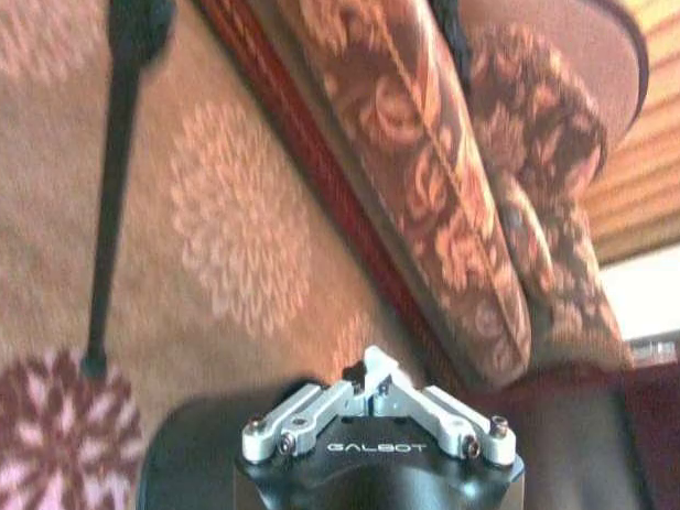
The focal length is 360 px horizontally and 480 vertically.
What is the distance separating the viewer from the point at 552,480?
671mm

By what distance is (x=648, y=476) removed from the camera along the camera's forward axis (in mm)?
598

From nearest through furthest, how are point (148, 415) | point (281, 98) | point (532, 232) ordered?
point (148, 415)
point (281, 98)
point (532, 232)

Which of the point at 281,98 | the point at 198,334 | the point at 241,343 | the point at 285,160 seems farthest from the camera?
the point at 285,160

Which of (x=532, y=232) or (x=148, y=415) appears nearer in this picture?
(x=148, y=415)

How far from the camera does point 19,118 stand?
535 mm

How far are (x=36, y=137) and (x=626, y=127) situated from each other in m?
2.193

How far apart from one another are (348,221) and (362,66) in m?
0.387

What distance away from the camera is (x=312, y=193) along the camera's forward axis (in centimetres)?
110.8

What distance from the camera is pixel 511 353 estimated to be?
46.60 inches

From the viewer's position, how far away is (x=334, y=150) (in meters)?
0.936

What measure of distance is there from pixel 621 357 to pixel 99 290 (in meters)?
1.533

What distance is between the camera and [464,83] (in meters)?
1.277

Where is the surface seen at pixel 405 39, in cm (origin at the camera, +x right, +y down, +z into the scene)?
(13.1, -32.7, 72.0)

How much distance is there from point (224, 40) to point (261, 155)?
22.2cm

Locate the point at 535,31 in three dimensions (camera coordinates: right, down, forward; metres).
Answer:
(0.803, -0.691, 1.453)

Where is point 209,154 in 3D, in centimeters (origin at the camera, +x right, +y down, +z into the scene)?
(-29.3, -17.0, 81.6)

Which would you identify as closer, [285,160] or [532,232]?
[285,160]

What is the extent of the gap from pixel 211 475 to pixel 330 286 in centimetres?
64.0

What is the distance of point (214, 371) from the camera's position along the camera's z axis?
2.351 ft

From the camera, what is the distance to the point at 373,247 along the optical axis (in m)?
1.095

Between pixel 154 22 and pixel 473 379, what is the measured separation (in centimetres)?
131.4

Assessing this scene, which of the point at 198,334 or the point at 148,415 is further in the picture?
the point at 198,334
